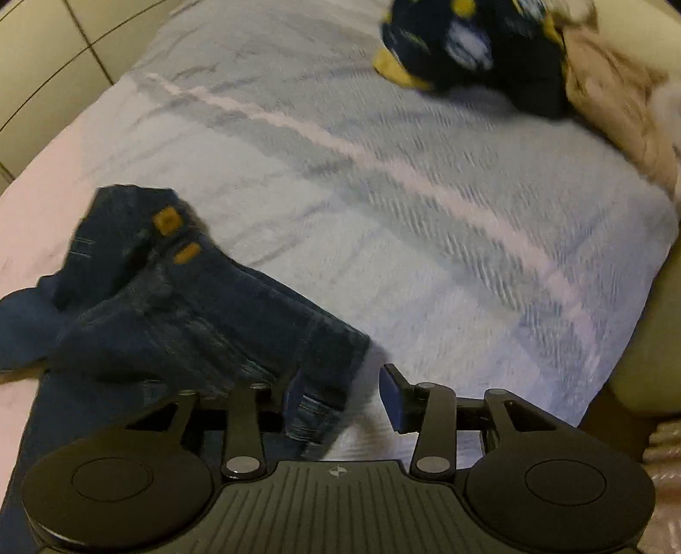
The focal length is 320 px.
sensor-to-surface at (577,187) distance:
275 mm
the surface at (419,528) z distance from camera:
40 mm
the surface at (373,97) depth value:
389 mm
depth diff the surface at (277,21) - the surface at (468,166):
200 mm
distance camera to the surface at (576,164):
287 mm
